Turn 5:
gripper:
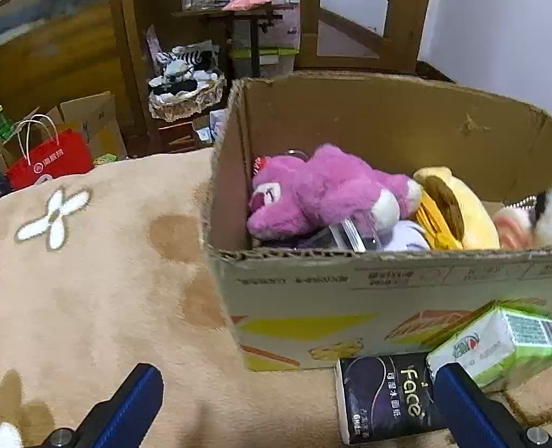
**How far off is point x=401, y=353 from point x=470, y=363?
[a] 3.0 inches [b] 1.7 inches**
b

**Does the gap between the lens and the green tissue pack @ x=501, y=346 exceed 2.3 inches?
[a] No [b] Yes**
b

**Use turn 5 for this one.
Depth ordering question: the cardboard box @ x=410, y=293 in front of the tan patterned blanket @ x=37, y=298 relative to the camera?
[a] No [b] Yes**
b

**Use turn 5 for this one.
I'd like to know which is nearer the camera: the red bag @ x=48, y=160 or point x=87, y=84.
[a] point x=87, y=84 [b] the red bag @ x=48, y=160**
b

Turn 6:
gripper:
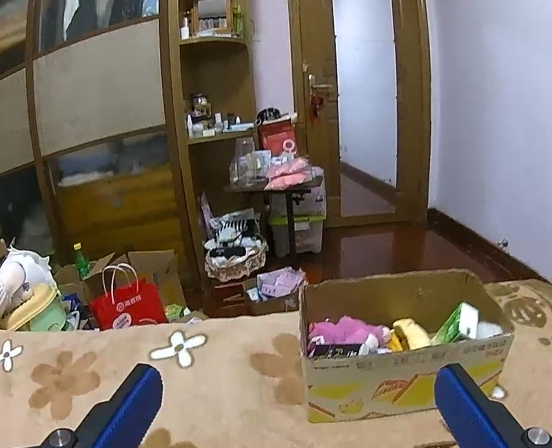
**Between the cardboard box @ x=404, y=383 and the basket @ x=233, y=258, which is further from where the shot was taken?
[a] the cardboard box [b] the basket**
b

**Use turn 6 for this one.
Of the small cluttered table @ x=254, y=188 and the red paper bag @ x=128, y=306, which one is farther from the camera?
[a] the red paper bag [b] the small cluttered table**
b

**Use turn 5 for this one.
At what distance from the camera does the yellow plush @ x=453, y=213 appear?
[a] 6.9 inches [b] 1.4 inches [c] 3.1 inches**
a

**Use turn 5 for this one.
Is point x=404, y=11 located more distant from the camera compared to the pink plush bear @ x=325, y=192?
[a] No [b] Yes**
b

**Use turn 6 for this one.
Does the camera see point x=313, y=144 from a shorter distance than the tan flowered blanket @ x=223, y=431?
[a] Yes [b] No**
b

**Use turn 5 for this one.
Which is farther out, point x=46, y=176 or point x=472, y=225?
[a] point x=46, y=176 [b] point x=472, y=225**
a

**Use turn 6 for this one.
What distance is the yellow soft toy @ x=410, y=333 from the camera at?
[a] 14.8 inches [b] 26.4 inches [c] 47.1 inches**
a

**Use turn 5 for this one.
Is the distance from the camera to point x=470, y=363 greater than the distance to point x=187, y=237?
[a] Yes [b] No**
b

